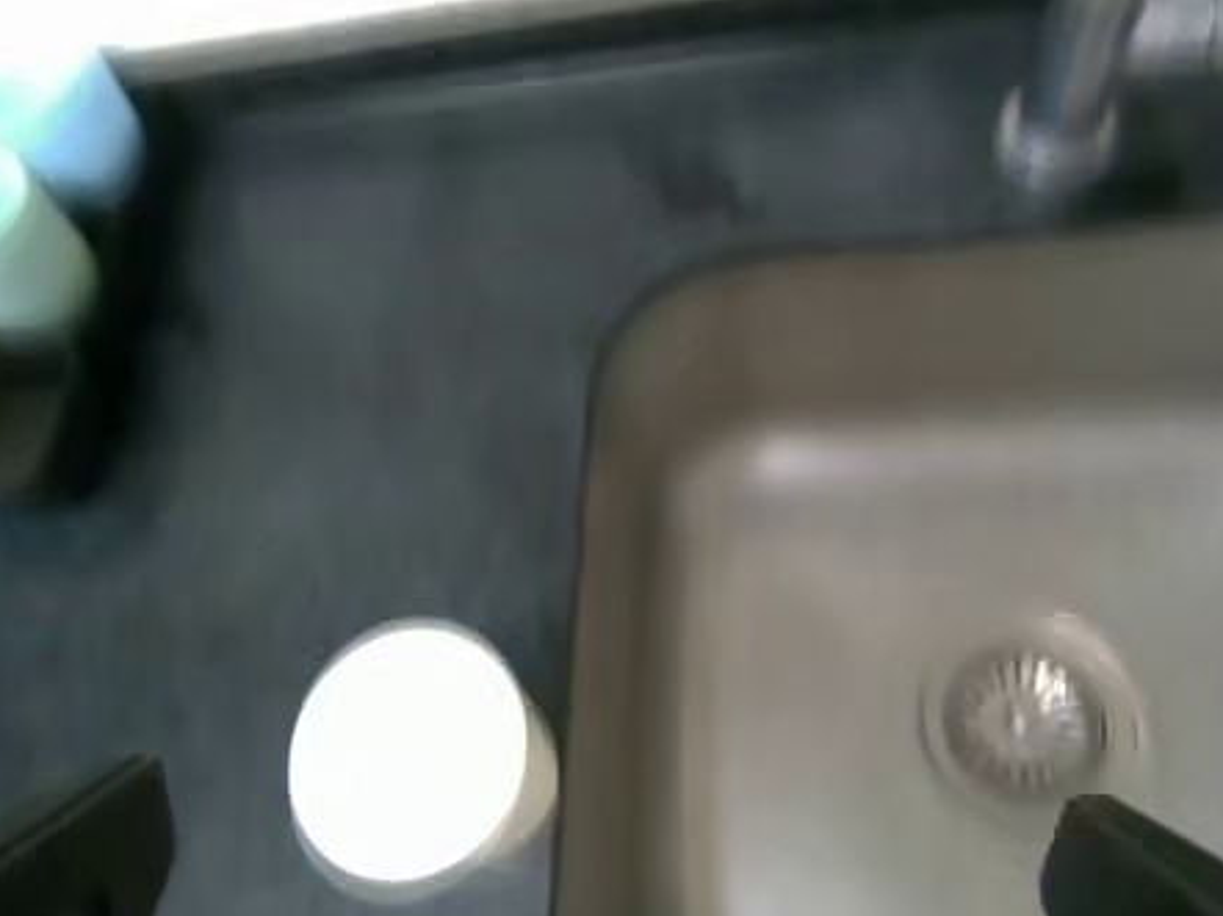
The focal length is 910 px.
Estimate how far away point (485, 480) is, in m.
0.406
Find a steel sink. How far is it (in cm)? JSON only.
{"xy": [972, 554], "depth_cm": 47.4}
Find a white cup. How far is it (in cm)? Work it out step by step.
Position in the image: (413, 759)
Edges: (291, 818), (528, 699)
Size in pixels = √((528 − 291)² + (818 − 699)²) = 265 px
Actual size ≈ 8.1 cm
Depth = focal length × actual size / size in pixels = 910 × 8.1 / 265 = 27.8 cm
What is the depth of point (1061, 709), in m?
0.444
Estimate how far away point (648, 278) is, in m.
0.430
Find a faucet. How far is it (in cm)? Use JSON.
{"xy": [1083, 81], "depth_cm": 39.4}
